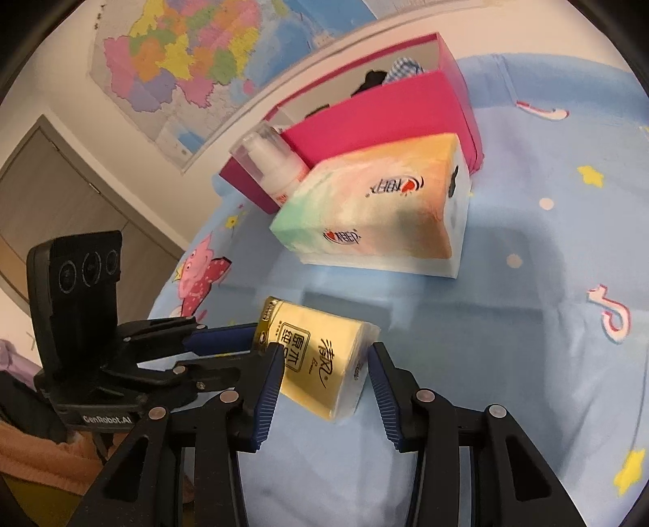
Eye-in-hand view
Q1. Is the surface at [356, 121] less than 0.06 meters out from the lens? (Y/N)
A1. N

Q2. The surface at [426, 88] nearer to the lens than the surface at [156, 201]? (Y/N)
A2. Y

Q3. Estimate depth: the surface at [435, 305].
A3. Around 0.130 meters.

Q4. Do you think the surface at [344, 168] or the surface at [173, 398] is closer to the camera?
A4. Closer: the surface at [173, 398]

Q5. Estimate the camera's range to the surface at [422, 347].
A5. Depth: 0.122 meters.

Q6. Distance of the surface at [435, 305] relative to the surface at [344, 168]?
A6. About 0.108 meters, straight-line.

